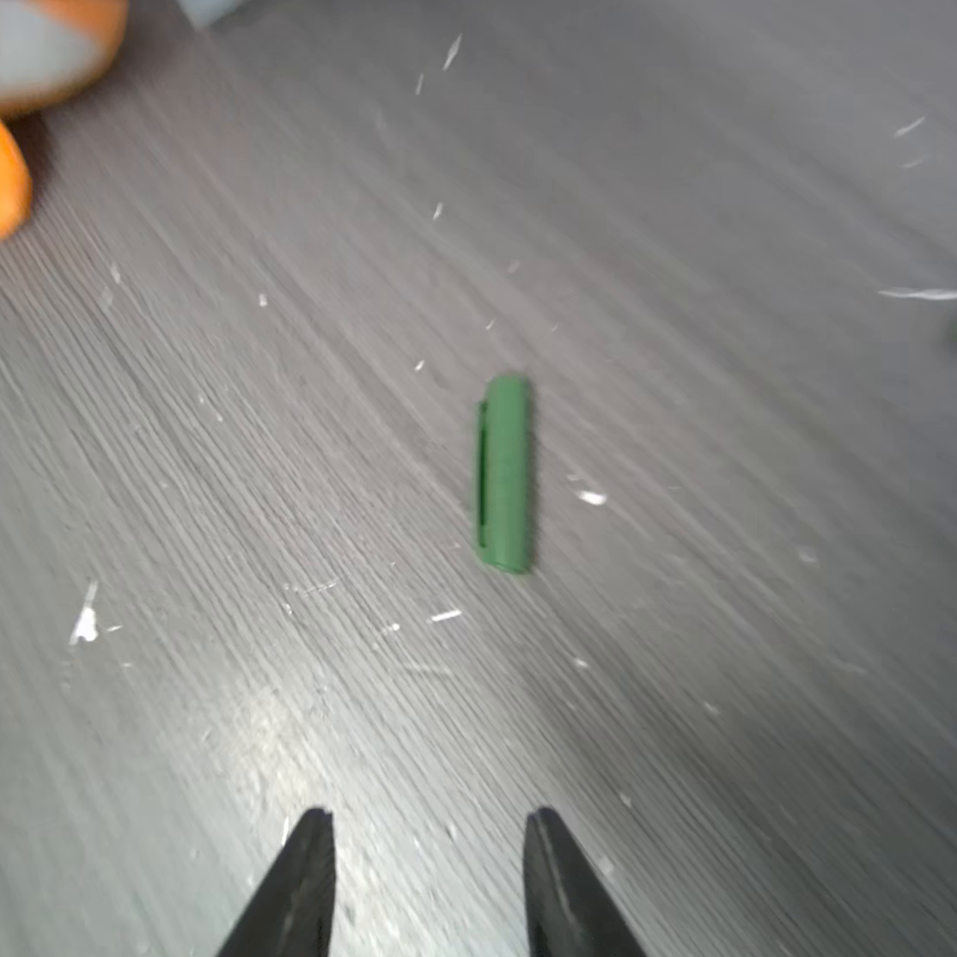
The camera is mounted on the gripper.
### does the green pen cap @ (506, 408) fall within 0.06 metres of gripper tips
no

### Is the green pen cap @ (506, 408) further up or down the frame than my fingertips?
up

